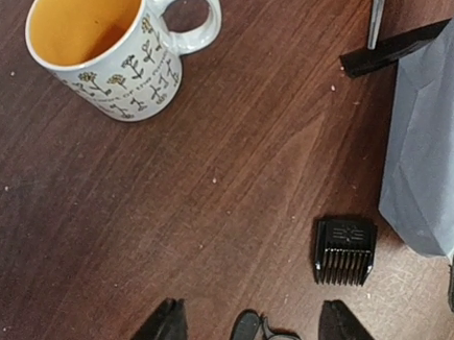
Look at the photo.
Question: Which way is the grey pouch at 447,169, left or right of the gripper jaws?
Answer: Right.

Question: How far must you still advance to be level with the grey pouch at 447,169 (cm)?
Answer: 10.2 cm.

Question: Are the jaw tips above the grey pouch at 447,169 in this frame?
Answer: No.

